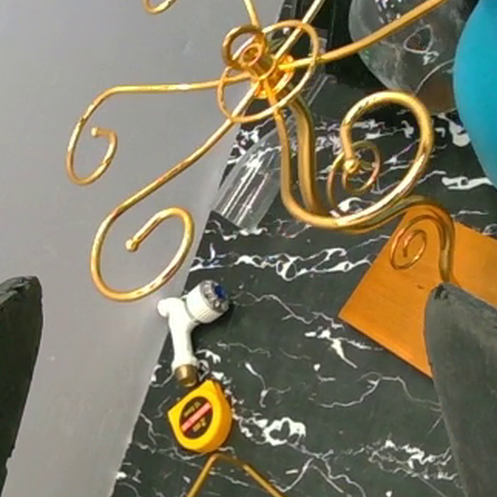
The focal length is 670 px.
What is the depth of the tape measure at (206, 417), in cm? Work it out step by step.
Real span: about 6.2 cm
Edges: (176, 437), (229, 402)
Span in pixels = sqrt((229 - 176)^2 + (437 - 402)^2) = 64 px
Distance from the camera = focal length * real span / span in pixels = 670 * 6.2 / 64 = 64.9 cm
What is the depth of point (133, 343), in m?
0.702
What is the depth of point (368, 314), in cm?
57.3
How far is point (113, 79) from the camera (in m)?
0.692
